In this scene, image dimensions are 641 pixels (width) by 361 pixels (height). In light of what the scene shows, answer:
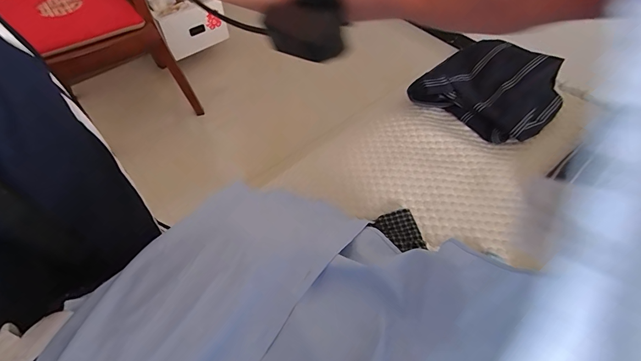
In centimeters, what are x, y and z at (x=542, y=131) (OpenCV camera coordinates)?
(47.9, -10.6, 76.2)

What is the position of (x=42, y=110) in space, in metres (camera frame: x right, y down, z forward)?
(-0.321, -0.080, 0.407)

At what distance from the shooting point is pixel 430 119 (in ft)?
2.544

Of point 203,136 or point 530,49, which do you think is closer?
point 530,49

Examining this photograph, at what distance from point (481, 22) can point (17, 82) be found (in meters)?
0.450

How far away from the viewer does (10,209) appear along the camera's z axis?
40.5cm

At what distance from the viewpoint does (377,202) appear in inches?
25.57

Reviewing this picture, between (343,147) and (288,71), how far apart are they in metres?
1.020

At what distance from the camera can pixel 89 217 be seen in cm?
49.3

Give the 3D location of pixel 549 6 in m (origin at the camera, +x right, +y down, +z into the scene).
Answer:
(0.116, -0.088, 0.179)

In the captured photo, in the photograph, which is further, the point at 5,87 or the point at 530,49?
the point at 530,49

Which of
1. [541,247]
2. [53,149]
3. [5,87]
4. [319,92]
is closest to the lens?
[5,87]

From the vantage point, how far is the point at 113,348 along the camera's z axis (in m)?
0.428

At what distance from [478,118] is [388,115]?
18.7 centimetres

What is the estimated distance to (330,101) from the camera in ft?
5.201

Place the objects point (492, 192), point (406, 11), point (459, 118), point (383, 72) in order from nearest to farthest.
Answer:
point (406, 11) → point (492, 192) → point (459, 118) → point (383, 72)

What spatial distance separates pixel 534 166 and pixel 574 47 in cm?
26.0

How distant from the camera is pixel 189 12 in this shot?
5.281ft

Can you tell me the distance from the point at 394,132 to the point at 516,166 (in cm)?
24.7

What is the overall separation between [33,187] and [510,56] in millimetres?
924

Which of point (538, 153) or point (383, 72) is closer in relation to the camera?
point (538, 153)

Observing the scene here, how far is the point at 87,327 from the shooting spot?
44.6 cm

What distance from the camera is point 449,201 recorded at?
2.128 feet
